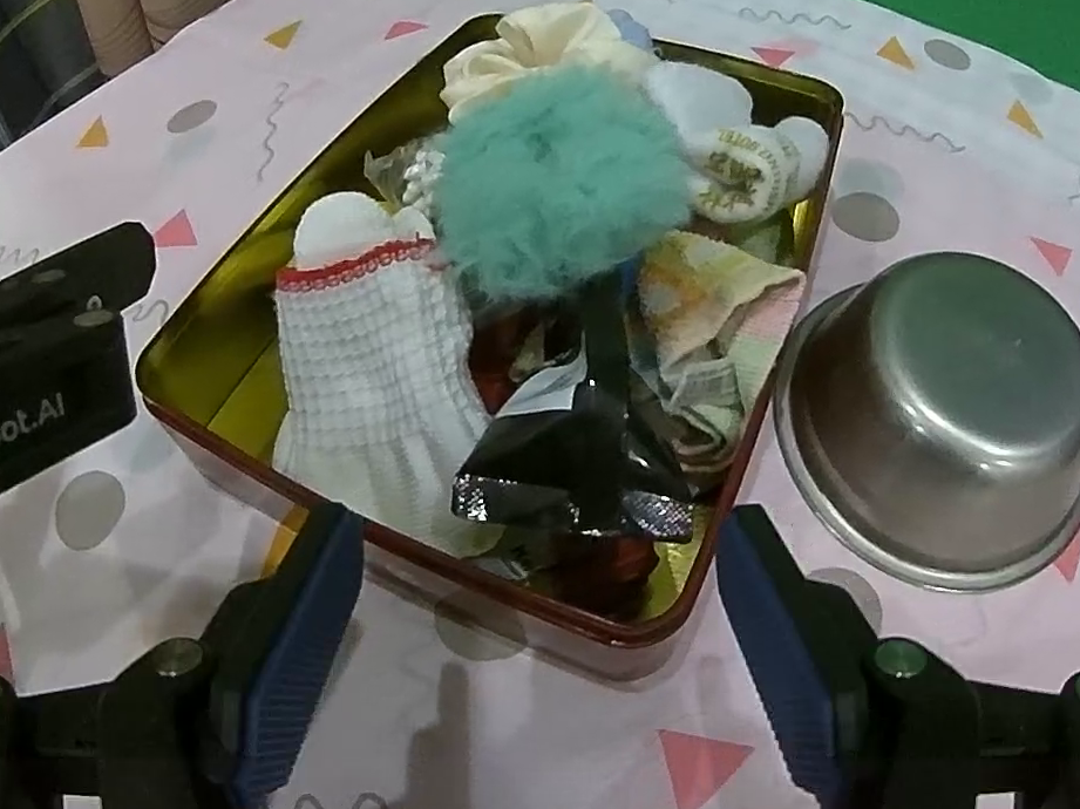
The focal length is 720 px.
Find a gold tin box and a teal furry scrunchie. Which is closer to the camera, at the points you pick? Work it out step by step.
Gold tin box: pixel (206, 371), depth ≈ 22.8 cm
Teal furry scrunchie: pixel (564, 175), depth ≈ 16.7 cm
Comparison: 16.7 < 22.8
Closer to the camera: teal furry scrunchie
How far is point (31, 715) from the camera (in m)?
0.064
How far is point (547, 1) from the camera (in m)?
0.422
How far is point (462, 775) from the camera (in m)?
0.163
